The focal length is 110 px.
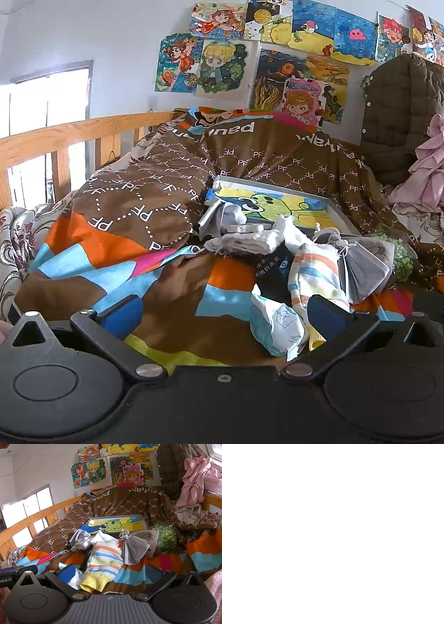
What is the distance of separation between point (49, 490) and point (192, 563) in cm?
195.3

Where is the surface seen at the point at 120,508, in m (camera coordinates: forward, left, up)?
(0.823, -0.074, 0.199)

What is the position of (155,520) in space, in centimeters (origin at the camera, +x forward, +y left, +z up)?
(59.5, -25.8, 8.1)

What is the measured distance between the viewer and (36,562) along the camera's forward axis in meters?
0.320

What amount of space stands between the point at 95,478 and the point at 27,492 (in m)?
1.528

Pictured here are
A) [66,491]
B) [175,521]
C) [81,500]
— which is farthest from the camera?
[66,491]

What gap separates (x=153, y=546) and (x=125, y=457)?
126.0 centimetres

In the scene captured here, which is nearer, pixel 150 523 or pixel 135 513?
pixel 150 523

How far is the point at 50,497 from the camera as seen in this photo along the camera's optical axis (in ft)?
5.154

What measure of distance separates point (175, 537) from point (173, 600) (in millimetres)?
395

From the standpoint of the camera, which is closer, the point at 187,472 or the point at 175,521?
the point at 175,521

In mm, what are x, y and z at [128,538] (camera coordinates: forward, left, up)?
(389, -62, -17)

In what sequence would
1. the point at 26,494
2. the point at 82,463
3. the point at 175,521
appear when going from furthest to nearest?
the point at 26,494 > the point at 82,463 > the point at 175,521

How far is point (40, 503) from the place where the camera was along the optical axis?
1700 mm

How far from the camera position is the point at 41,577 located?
2.86 inches

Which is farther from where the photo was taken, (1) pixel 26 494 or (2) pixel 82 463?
(1) pixel 26 494

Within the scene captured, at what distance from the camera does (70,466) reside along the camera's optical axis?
1284mm

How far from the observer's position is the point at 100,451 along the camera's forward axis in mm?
1123

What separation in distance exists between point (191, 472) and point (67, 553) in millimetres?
887

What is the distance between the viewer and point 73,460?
1.234 metres

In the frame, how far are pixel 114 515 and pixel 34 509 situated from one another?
1921 mm

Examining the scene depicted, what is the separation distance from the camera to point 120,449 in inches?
42.13

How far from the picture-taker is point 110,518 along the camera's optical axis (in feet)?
2.424
